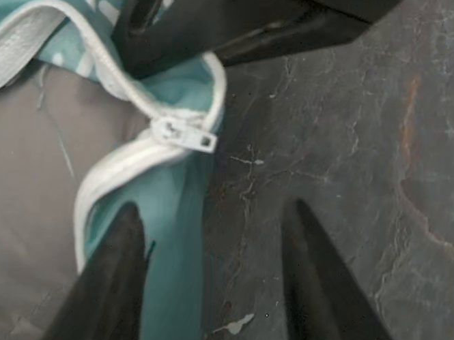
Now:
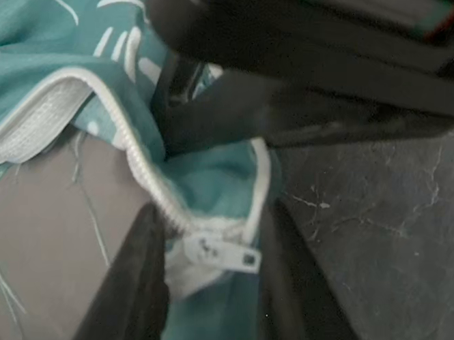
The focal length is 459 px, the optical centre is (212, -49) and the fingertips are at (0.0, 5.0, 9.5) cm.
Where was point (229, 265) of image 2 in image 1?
[189, 144]
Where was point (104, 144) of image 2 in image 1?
[68, 74]
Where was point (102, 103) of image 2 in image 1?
[73, 26]
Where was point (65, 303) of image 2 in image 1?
[29, 220]
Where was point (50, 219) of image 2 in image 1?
[14, 145]
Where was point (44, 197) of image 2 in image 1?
[8, 127]
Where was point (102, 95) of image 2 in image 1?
[74, 18]
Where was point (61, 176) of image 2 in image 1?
[24, 106]
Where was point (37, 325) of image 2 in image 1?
[0, 246]
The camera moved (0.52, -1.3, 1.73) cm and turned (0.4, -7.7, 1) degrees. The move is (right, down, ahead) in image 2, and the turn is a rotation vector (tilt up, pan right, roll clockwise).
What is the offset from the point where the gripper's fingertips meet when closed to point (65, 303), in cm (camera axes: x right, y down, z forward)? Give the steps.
Match in image 1: (29, 220)
Lens distortion: small
Corrected for the turn = (29, 220) rotated by (-0.4, 7.7, -1) degrees = (101, 215)
Disparity in y = 215 - 303 = -88 px
Pixels from centre = 215 - (-49) = 264 px
Depth = (focal length × move down - pixels from centre × move ahead) / disparity = (459 × (-1.3) - 264 × 1.73) / (-88) = (-596.7 - 456.72) / (-88) = -1053.42 / (-88) = 12.0 cm
Right of the camera ≈ -3.8 cm
Down from the camera ≈ 8.7 cm
Offset = (right, down, depth) - fingertips = (-3.8, 8.7, 12.0) - (0.0, 5.0, 9.5) = (-3.8, 3.7, 2.5) cm
Between the fingers? no
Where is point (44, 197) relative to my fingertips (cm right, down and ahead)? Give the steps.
Match in image 1: (8, 127)
Lens distortion: small
Corrected for the turn = (8, 127) rotated by (-0.4, 7.7, -1) degrees = (81, 125)
Disparity in y = 125 - 197 = -72 px
Pixels from centre = 125 - (-49) = 174 px
Depth = (focal length × move down - pixels from centre × move ahead) / disparity = (459 × (-1.3) - 174 × 1.73) / (-72) = (-596.7 - 301.02) / (-72) = -897.72 / (-72) = 12.5 cm
Right of the camera ≈ -4.6 cm
Down from the camera ≈ 6.3 cm
Offset = (right, down, depth) - fingertips = (-4.6, 6.3, 12.5) - (0.0, 5.0, 9.5) = (-4.6, 1.3, 3.0) cm
Between the fingers? no
